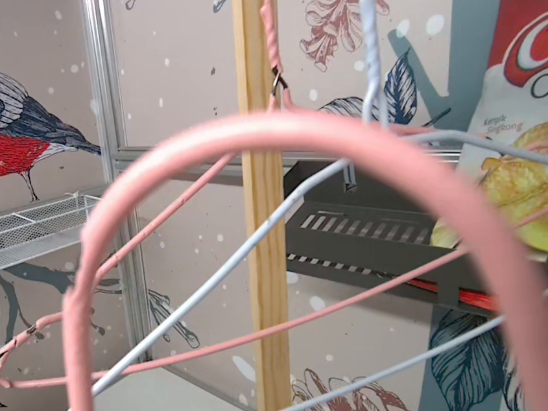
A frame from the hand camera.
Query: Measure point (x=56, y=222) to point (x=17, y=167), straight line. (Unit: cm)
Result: 10.8 centimetres
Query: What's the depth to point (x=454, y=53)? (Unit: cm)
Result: 55.3 centimetres
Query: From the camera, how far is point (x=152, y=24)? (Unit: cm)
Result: 73.6 centimetres
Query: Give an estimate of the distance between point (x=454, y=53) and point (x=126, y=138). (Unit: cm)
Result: 52.7 centimetres
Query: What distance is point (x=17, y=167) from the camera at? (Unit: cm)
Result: 67.2 centimetres
